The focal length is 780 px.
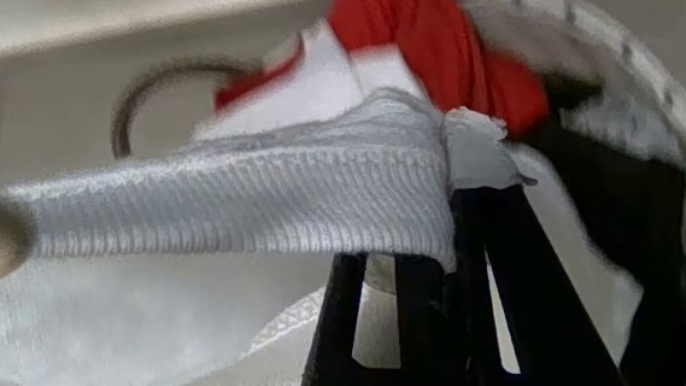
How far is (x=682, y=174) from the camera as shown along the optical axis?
1.424 ft

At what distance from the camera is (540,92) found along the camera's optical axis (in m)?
0.534

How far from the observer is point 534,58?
0.542m

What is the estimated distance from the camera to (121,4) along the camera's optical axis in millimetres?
939

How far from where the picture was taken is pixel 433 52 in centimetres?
46.9

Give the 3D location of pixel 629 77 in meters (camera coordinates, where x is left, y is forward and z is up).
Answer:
(-0.170, 0.454, 0.068)

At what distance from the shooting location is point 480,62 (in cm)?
49.9

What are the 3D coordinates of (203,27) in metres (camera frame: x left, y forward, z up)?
(0.173, 0.972, 0.207)

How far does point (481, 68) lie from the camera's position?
1.647 feet

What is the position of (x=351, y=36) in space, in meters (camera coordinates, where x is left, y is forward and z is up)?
(-0.006, 0.466, 0.094)

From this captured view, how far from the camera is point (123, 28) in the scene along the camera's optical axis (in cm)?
98.7

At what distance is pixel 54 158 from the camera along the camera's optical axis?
3.602 ft

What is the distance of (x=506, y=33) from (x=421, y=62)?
0.089 meters
